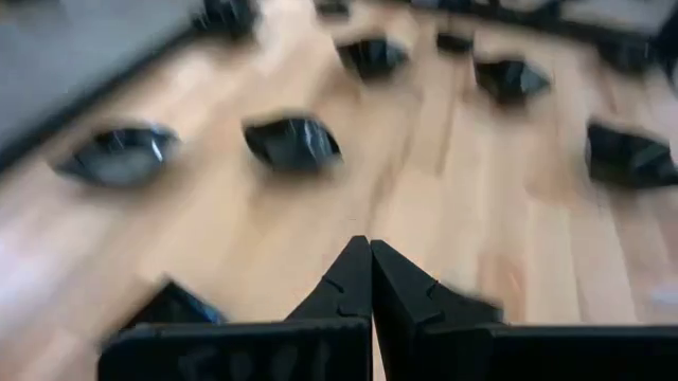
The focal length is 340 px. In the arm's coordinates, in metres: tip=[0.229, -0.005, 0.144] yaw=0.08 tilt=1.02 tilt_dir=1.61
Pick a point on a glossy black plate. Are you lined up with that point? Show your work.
Glossy black plate: pixel (123, 157)
Where the gripper would land if lowered straight down: (343, 364)
Offset right in the image ≈ -0.217 m
Offset up in the image ≈ 0.182 m
Image right, in the arm's axes = (cos(yaw), sin(yaw)) = (cos(0.08), sin(0.08)) = (0.997, 0.080)
Image up, in the arm's axes = (-sin(yaw), cos(yaw)) = (-0.080, 0.997)
Move = offset right × image right + offset up × image up = -0.217 × (0.997, 0.080) + 0.182 × (-0.080, 0.997) = (-0.231, 0.164) m
Target = tip + move = (0.229, -0.005) + (-0.231, 0.164) = (-0.002, 0.159) m
Distance to move = √((-0.231)² + 0.164²) = 0.283 m
Lined up (within 0.02 m)? 0.283 ≥ 0.02, so no
